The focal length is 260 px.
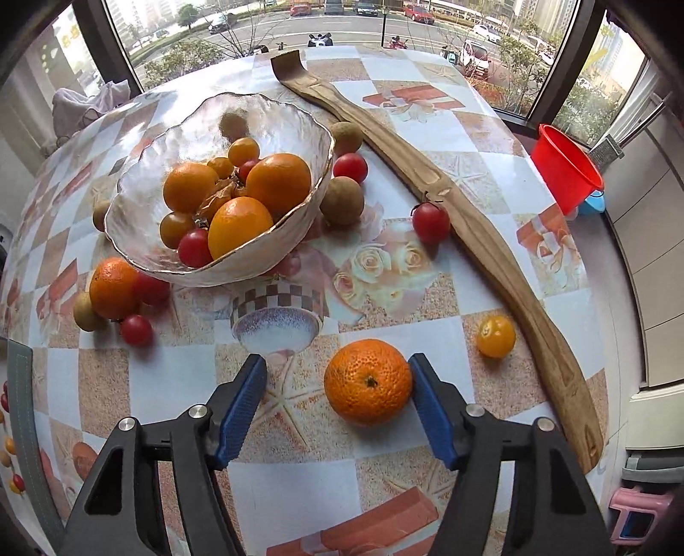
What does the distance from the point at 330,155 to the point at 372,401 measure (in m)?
0.103

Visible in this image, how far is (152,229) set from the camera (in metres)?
0.130

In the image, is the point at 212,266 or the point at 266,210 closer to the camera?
the point at 212,266

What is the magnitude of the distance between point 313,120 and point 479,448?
0.517 feet

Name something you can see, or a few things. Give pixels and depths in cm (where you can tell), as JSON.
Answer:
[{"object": "red tomato", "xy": [431, 222], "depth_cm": 13.0}, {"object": "long wooden tray", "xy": [482, 240], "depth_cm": 13.3}, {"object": "yellow tomato", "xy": [496, 336], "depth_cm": 11.1}, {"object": "mandarin", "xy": [113, 287], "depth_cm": 11.0}, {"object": "glass bowl", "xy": [149, 180]}, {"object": "red bucket", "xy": [564, 173]}]

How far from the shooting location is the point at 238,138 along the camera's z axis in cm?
16.0

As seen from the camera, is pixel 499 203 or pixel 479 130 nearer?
pixel 499 203

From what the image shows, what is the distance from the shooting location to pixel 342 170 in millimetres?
145

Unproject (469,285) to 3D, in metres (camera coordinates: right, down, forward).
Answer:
(0.076, -0.004, 0.136)

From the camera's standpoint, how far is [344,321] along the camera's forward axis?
0.131m

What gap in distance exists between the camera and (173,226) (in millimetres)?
126

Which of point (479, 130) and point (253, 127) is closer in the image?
point (253, 127)

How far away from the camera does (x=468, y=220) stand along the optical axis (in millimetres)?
137

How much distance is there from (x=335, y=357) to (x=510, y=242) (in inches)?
5.33

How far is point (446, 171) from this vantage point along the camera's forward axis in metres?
0.164

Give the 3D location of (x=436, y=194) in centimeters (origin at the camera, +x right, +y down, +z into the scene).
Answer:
(6.1, -5.9, 14.3)

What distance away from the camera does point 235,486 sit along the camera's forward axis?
0.332 feet

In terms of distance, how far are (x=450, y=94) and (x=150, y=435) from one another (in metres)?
0.346
